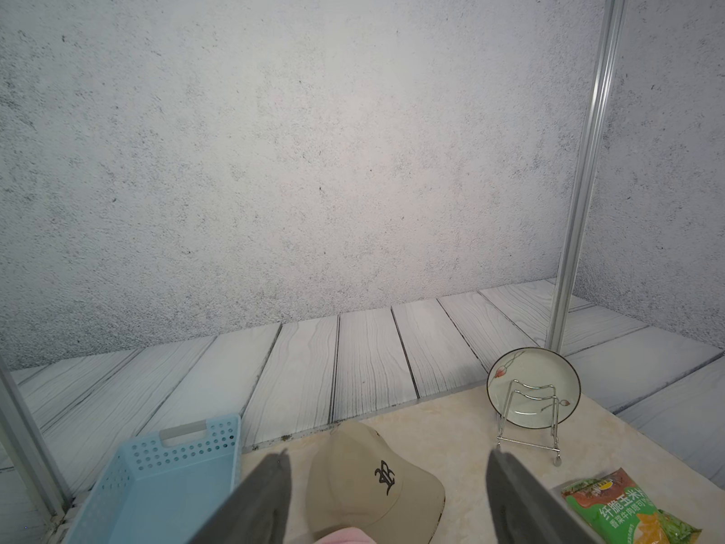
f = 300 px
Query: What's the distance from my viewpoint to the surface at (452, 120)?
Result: 0.637 metres
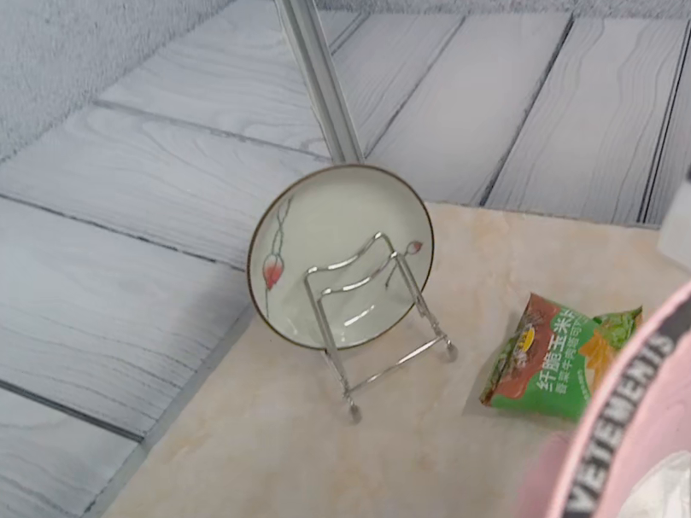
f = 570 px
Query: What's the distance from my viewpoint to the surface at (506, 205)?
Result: 0.753 metres
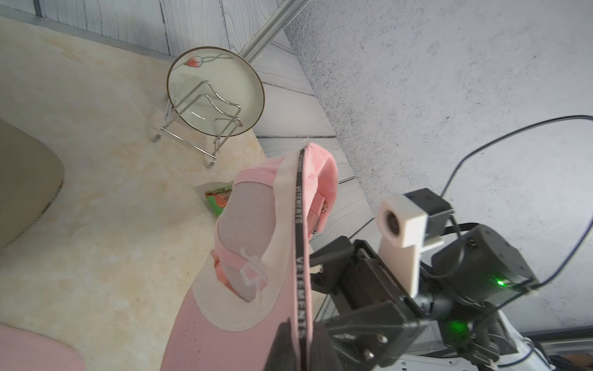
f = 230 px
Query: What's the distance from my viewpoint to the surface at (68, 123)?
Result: 0.300 metres
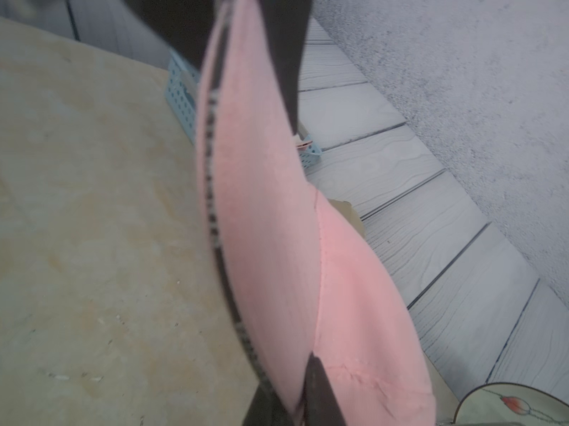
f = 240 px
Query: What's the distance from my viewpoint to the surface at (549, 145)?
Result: 0.406 metres
